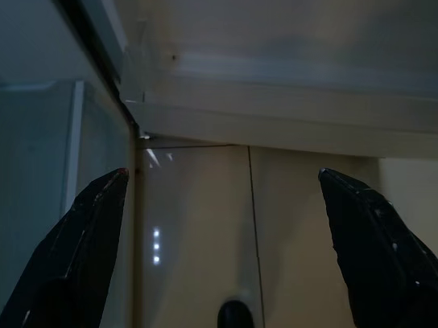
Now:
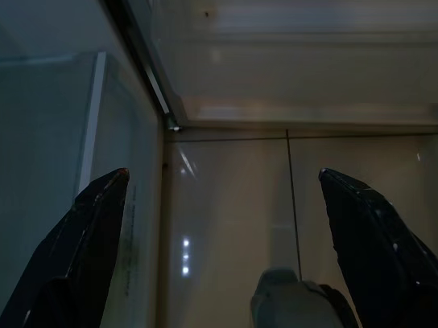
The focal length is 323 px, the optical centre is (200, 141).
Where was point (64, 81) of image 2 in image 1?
[44, 108]
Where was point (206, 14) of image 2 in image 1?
[173, 57]
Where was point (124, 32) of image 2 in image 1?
[100, 66]
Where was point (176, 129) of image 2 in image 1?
[147, 137]
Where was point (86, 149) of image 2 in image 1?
[66, 175]
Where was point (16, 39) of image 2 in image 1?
out of view
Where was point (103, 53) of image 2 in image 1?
[81, 82]
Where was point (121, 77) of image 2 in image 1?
[96, 102]
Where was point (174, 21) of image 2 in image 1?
[145, 70]
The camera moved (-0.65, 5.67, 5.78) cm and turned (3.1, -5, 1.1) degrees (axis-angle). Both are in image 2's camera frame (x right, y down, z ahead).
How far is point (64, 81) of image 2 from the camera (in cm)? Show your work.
In image 1: (44, 108)
Lens distortion: small
With the camera's turn undone = (44, 108) rotated by (-3.1, 5, -1.1) degrees = (78, 129)
Shift in y = 129 - 81 = 48 px
Pixels from centre = 129 - 141 = -12 px
Depth = (focal length × move down - pixels from centre × move ahead) / shift = (323 × 5.67 - (-12) × 5.78) / 48 = (1831.41 - (-69.36)) / 48 = 1900.77 / 48 = 39.6 cm
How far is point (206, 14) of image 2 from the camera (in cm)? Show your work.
In image 1: (173, 57)
Lens distortion: small
With the camera's turn undone = (173, 57) rotated by (-3.1, 5, -1.1) degrees = (200, 76)
Shift in y = 76 - 14 = 62 px
Pixels from centre = 76 - 141 = -65 px
Depth = (focal length × move down - pixels from centre × move ahead) / shift = (323 × 5.67 - (-65) × 5.78) / 62 = (1831.41 - (-375.7)) / 62 = 2207.11 / 62 = 35.6 cm
